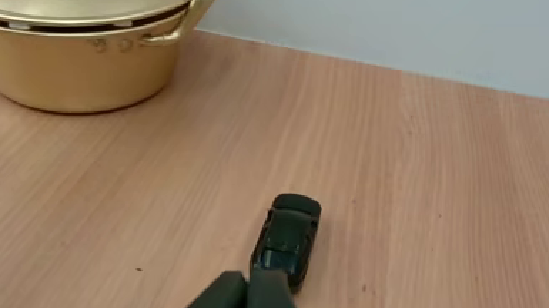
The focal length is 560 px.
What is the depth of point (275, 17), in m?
0.477
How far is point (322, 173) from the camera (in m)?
0.354
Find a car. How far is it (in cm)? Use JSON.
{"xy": [287, 238], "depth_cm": 27.5}
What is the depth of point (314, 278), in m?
0.283
